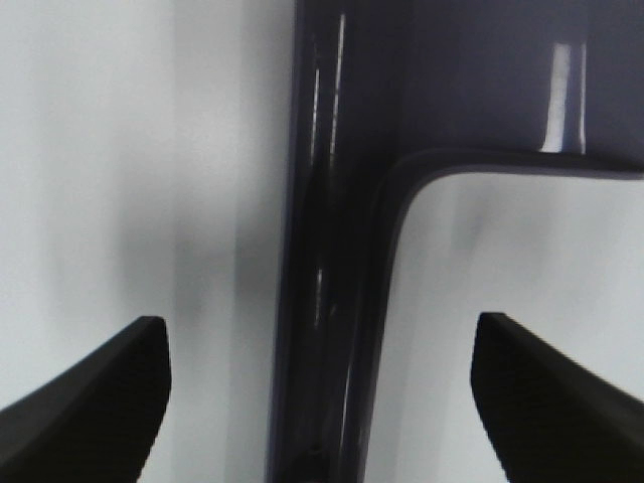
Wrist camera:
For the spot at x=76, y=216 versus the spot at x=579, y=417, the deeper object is the spot at x=76, y=216.
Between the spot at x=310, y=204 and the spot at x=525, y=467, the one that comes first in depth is the spot at x=525, y=467.
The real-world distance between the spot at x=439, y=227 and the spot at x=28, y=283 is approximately 0.135 m.
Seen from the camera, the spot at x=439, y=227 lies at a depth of 0.167 m.
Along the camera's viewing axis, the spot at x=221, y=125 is 0.151 m out.
